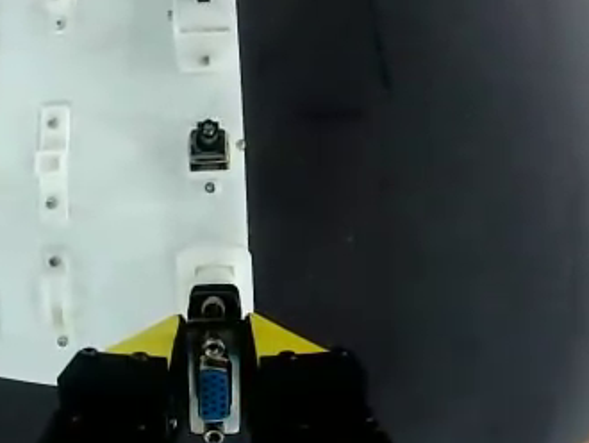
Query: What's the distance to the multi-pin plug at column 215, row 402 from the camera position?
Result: 112 millimetres from the camera.
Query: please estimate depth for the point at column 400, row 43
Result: 203 millimetres or so.
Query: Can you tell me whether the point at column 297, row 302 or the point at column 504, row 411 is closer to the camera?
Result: the point at column 297, row 302
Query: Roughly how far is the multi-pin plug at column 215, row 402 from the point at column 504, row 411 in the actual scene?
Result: It's about 253 millimetres.
